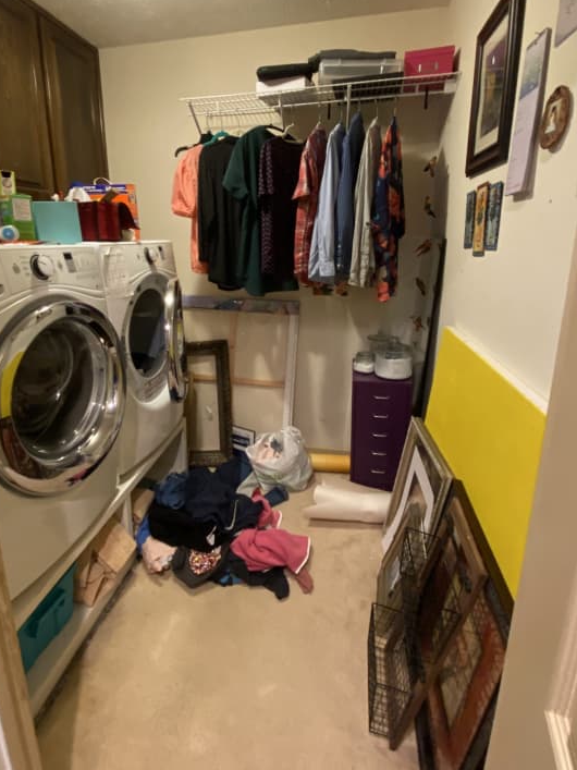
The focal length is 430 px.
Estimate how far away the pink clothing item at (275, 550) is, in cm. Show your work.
Edges: (230, 547), (310, 552)
Physical span ≈ 33.6 cm
Span in pixels = sqrt((310 - 230)^2 + (552 - 547)^2) = 80 px
Distance from the camera = focal length * physical span / span in pixels = 430 * 33.6 / 80 = 180.6 cm
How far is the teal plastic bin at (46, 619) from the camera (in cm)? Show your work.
Edges: (75, 566), (24, 671)
Physical span ≈ 36.7 cm
Span in pixels = sqrt((75 - 24)^2 + (671 - 566)^2) = 117 px
Distance from the camera = focal length * physical span / span in pixels = 430 * 36.7 / 117 = 134.9 cm
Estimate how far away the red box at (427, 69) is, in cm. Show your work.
Edges: (402, 69), (457, 69)
Physical span ≈ 22.9 cm
Span in pixels = 457 - 402 = 55 px
Distance from the camera = focal length * physical span / span in pixels = 430 * 22.9 / 55 = 179.0 cm
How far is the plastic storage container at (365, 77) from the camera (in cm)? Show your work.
Edges: (318, 83), (402, 76)
Physical span ≈ 35.4 cm
Span in pixels = sqrt((402 - 318)^2 + (83 - 76)^2) = 84 px
Distance from the camera = focal length * physical span / span in pixels = 430 * 35.4 / 84 = 181.2 cm
